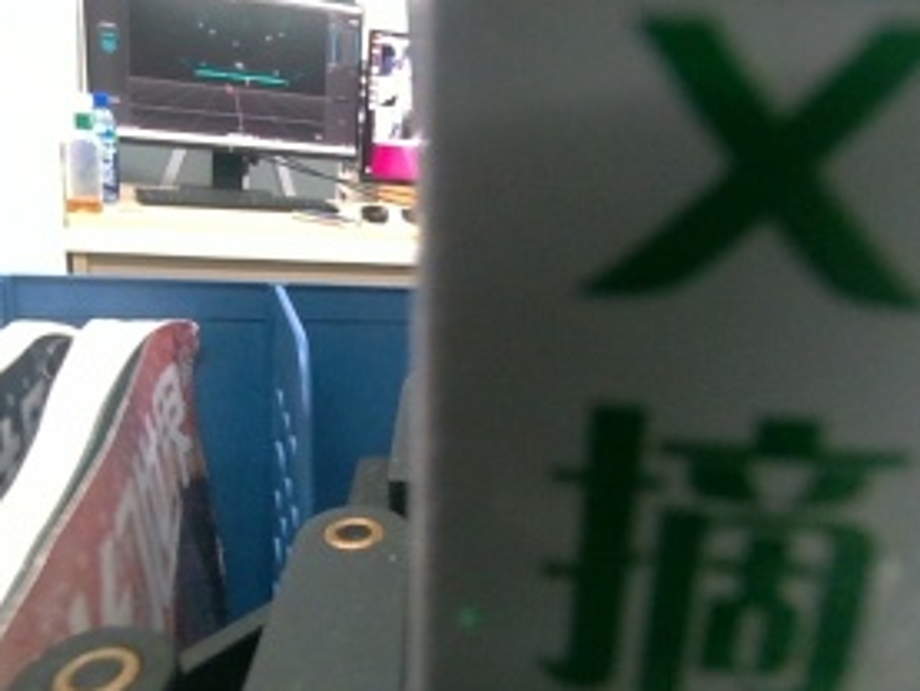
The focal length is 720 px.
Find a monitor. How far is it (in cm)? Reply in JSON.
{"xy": [390, 137], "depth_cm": 179.6}
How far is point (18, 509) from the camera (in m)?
0.109
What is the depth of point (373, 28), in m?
1.722
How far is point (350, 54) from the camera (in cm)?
171.9
